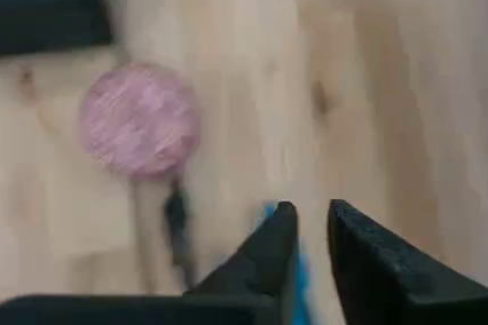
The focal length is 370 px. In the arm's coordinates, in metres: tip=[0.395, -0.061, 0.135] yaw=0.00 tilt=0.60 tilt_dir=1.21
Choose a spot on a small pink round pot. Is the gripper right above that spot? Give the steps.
Small pink round pot: pixel (140, 120)
Where the gripper would land: (240, 220)
Offset right in the image ≈ -0.063 m
Offset up in the image ≈ 0.052 m
Image right, in the arm's axes = (cos(yaw), sin(yaw)) = (cos(0.00), sin(0.00)) = (1.000, 0.000)
Image up, in the arm's axes = (-sin(yaw), cos(yaw)) = (0.000, 1.000)
Move = offset right × image right + offset up × image up = -0.063 × (1.000, 0.000) + 0.052 × (0.000, 1.000) = (-0.063, 0.052) m
Target = tip + move = (0.395, -0.061) + (-0.063, 0.052) = (0.332, -0.009) m
Length of the move = √((-0.063)² + 0.052²) = 0.082 m
Lined up (within 0.02 m)? 0.082 ≥ 0.02, so no
